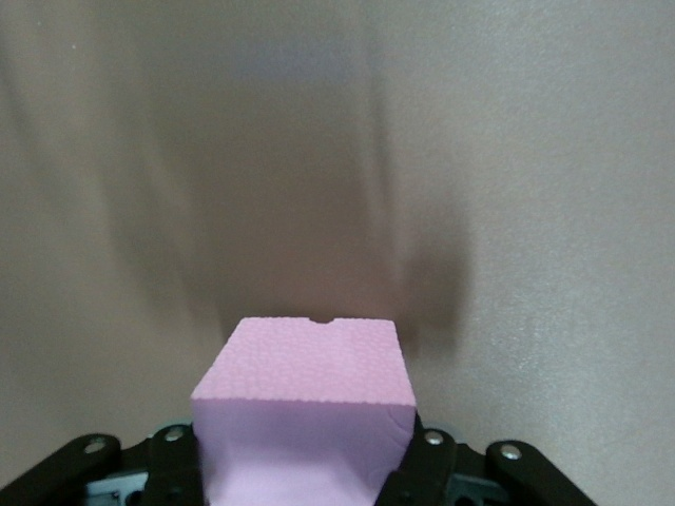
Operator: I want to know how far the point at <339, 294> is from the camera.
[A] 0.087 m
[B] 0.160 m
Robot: B
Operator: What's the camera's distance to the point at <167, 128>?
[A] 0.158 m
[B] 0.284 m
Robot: A
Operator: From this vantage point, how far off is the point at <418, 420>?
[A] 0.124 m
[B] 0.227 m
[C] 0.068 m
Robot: A
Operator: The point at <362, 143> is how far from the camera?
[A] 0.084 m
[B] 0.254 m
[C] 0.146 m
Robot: C
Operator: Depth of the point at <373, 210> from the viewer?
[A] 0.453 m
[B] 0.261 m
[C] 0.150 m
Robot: C
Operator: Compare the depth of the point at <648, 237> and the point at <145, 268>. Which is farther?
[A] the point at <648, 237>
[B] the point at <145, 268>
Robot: B
